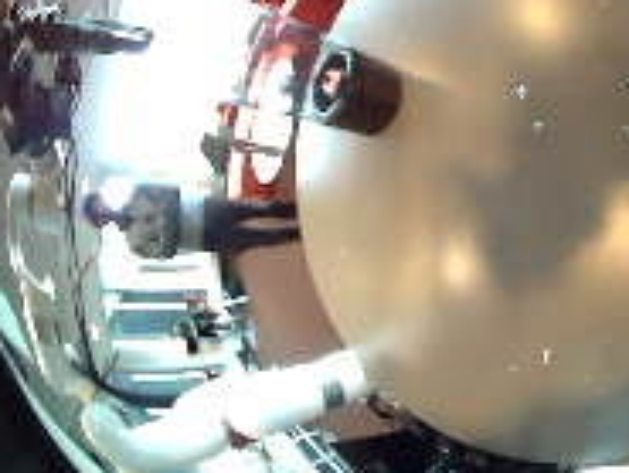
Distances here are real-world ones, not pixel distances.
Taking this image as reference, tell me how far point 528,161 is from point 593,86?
9.3 cm

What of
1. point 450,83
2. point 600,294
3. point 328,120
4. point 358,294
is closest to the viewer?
point 600,294

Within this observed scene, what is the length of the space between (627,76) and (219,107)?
5.202m

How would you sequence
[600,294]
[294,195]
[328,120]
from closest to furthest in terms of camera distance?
1. [600,294]
2. [328,120]
3. [294,195]

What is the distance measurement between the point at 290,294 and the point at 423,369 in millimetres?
2678

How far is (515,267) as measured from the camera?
0.195 metres

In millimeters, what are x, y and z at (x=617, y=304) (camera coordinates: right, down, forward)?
(224, 82, 112)

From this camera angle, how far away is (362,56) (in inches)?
10.85

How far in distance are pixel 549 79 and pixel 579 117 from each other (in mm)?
49

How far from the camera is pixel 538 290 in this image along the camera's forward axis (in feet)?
0.577

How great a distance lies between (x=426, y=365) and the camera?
318mm

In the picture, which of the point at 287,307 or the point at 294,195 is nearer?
the point at 294,195

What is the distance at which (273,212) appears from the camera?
1858 mm

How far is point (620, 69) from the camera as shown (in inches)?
2.68

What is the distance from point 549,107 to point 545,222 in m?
0.109

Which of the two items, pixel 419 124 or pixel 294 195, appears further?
pixel 294 195

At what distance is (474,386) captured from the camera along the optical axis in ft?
0.833

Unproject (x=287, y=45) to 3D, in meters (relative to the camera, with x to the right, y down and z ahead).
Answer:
(-0.047, -0.200, 0.241)

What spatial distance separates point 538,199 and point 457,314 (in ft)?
0.528

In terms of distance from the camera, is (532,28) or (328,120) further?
(328,120)

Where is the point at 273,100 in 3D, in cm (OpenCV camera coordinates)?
(-5.9, -15.6, 29.1)

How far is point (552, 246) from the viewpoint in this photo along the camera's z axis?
0.522 ft

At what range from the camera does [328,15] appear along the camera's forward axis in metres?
1.184
